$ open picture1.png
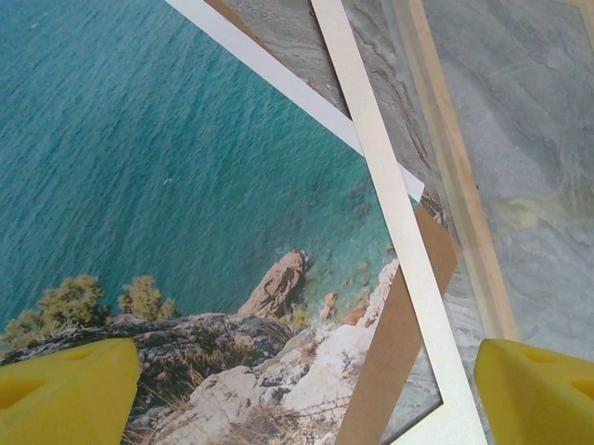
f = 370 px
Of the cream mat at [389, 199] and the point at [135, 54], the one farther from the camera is the cream mat at [389, 199].
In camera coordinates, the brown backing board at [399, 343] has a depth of 22 cm.
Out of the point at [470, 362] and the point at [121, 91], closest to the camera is the point at [121, 91].
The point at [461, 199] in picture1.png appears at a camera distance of 26 cm.
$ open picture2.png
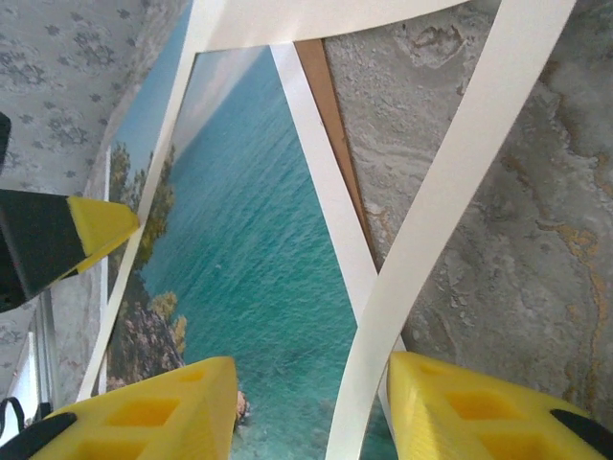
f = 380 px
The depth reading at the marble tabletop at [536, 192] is 11 cm.
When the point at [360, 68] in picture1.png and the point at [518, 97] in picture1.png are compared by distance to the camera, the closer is the point at [360, 68] in picture1.png.
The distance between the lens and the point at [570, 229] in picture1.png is 33 cm.
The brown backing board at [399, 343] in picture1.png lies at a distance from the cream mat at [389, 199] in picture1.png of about 9 cm.
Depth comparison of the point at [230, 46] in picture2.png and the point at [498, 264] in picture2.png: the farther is the point at [230, 46] in picture2.png.
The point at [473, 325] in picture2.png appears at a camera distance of 11 cm.
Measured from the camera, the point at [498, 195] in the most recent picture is 11 cm away.
